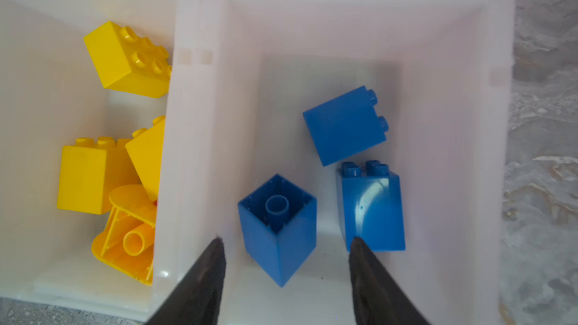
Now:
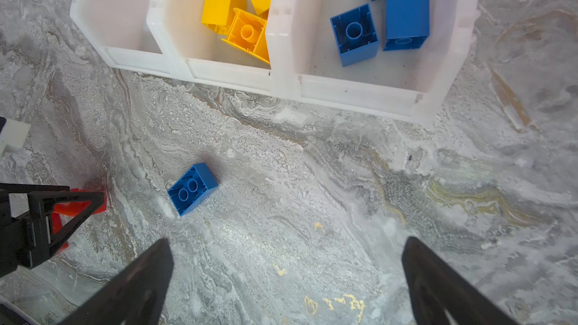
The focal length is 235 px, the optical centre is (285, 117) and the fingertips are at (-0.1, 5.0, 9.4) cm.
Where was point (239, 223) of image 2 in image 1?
out of view
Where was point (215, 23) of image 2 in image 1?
[83, 211]
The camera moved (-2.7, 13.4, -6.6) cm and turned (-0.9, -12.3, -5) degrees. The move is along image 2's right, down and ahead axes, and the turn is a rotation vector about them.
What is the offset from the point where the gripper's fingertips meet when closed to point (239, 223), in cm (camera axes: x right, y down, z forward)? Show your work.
Same point in image 1: out of view, so can't triangulate
Estimated depth ≈ 26.2 cm
Right of the camera ≈ -5.2 cm
Down from the camera ≈ 11.1 cm
From the fingertips = (right, down, depth) − fingertips = (-5.2, 11.1, 26.2) − (-0.1, 5.0, 9.4) = (-5.1, 6.1, 16.8) cm
Would closing now pinch that exact spot? no
